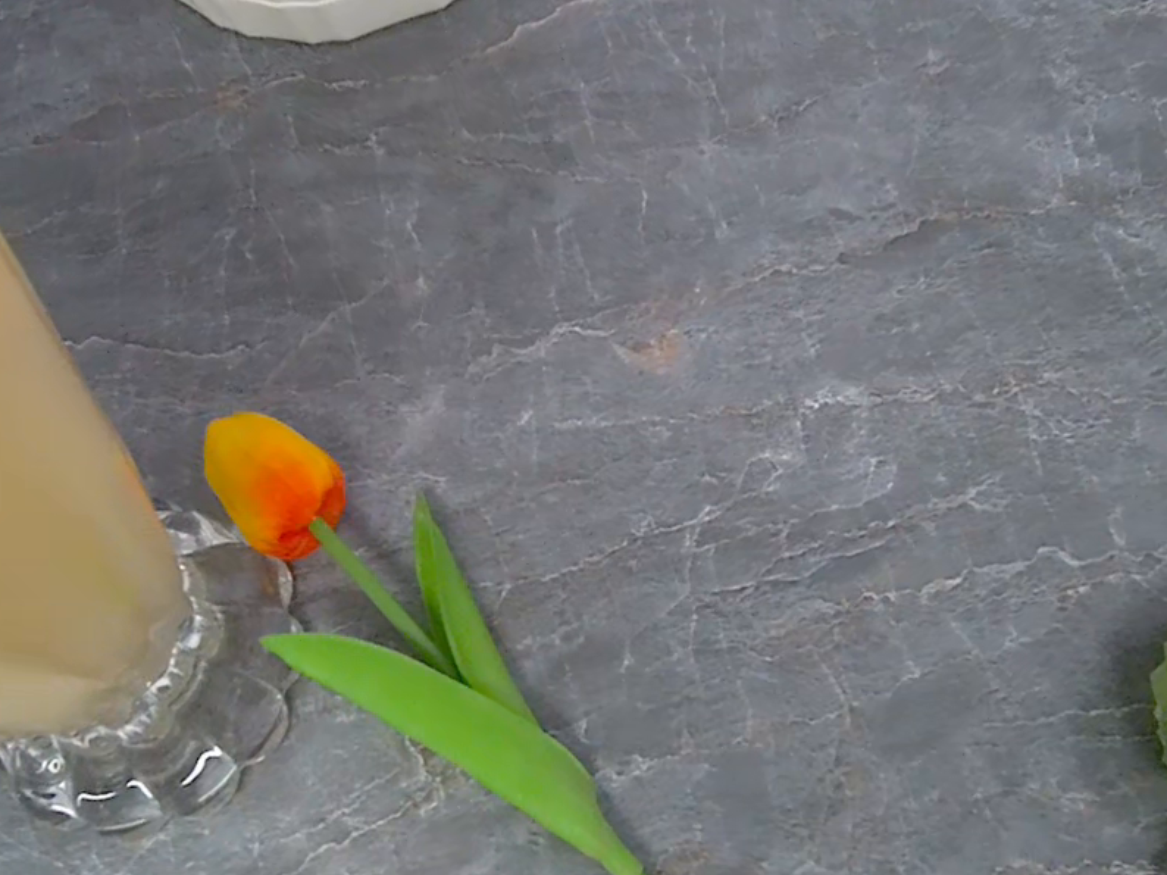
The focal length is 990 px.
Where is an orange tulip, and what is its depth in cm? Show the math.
Position in the image: (277, 480)
Edges: (207, 427), (313, 521)
Apparent size = √((313 - 207)² + (521 - 427)²) = 142 px
True size ≈ 4.0 cm
Distance = focal length · true size / apparent size = 990 · 4.0 / 142 = 27.9 cm
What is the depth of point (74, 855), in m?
0.270
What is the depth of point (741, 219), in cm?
33.2
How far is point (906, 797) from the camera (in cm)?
26.9
